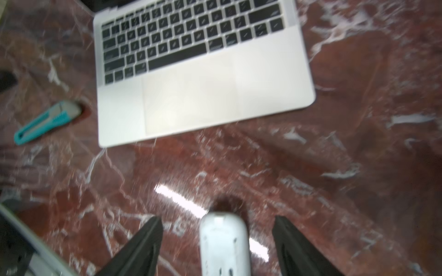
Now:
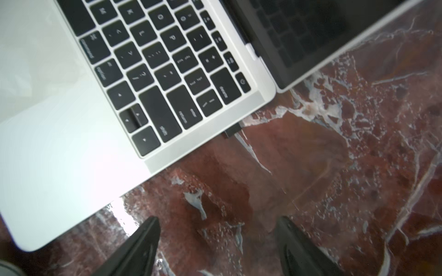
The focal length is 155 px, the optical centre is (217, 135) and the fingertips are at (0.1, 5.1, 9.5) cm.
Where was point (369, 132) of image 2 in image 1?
[402, 9]
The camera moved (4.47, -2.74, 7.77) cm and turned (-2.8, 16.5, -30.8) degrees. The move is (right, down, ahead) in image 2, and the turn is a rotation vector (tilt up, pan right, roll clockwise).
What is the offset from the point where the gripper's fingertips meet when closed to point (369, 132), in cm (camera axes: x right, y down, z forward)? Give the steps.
Same point in image 1: (402, 9)
Lens distortion: small, but non-square pixels can throw off triangulation
Depth by eye: about 14.9 cm
Right of the camera = (x - centre x) * depth / focal length = (369 - 217) * 14.9 / 155 = 14.6 cm
Down from the camera = (y - centre y) * depth / focal length = (132 - 135) * 14.9 / 155 = -0.3 cm
Offset = (right, down, depth) - fingertips = (14.6, -0.3, 14.9) - (0.1, 5.1, 9.5) = (14.5, -5.4, 5.4) cm
Between the fingers? no
